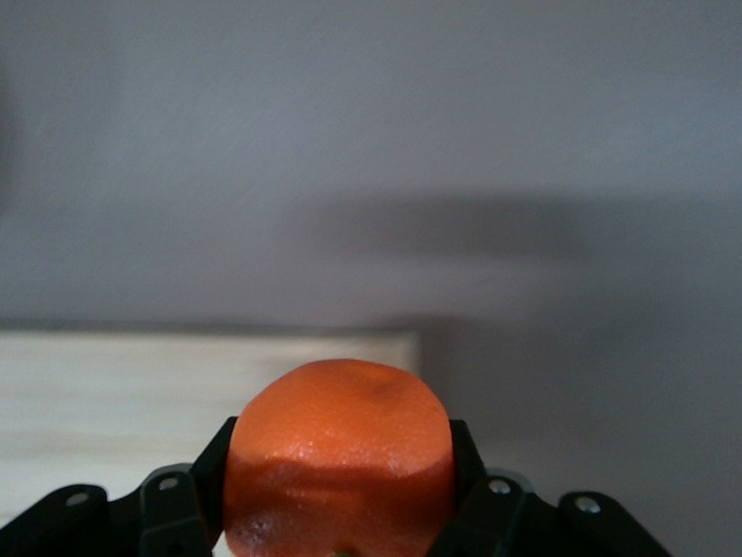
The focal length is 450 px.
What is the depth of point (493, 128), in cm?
21.0
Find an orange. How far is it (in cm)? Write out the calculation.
Pixel: (341, 455)
Edges: (227, 458), (452, 458)
Apparent size = 452 - 227 = 225 px
Actual size ≈ 6.3 cm
Distance from the camera = focal length × actual size / apparent size = 450 × 6.3 / 225 = 12.6 cm
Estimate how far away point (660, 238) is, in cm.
22.0
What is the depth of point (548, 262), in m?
0.224
